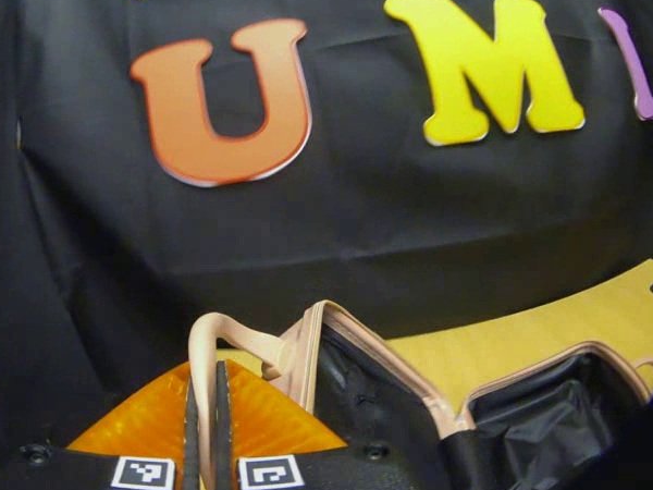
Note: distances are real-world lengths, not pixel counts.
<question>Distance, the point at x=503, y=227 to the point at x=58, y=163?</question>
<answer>Approx. 73.8 cm.</answer>
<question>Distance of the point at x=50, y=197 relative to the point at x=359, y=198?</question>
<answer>Approx. 49.9 cm.</answer>
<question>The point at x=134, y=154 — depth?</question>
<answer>Approx. 46.1 cm.</answer>
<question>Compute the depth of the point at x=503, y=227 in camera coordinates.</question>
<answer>Approx. 50.9 cm.</answer>
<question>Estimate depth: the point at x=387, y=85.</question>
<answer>Approx. 45.8 cm.</answer>
